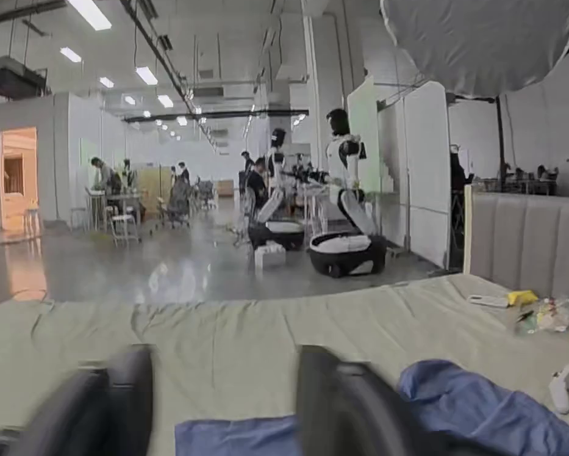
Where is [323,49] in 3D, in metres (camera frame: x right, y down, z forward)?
(0.847, -3.378, 6.093)

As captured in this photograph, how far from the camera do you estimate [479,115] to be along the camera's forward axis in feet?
21.071

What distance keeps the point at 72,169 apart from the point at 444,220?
265.81 inches

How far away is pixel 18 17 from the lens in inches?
141.32

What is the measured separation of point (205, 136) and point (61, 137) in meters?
3.257

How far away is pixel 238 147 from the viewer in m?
7.807

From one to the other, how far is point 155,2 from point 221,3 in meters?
1.528

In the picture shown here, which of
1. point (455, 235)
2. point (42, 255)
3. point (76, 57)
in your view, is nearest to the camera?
point (455, 235)

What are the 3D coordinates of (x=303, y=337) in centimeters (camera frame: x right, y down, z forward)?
(5.9, 30.9, 96.2)

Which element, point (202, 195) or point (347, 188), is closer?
point (347, 188)

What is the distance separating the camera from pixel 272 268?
370.4cm

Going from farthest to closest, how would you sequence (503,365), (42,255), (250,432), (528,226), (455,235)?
1. (42,255)
2. (455,235)
3. (528,226)
4. (503,365)
5. (250,432)

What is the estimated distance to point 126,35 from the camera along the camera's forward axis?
6494 mm

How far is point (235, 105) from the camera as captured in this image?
26.000 feet

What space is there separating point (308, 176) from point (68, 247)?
13.376ft

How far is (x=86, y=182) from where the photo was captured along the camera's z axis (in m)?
6.710

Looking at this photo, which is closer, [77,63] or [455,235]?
[455,235]

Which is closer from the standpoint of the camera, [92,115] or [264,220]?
[264,220]

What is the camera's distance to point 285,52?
7419mm

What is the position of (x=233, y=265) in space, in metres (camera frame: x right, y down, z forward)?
(-0.571, 0.432, 3.887)

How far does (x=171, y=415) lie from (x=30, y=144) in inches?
314.87

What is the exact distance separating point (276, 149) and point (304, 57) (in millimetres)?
4228

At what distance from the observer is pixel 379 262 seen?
324.6cm
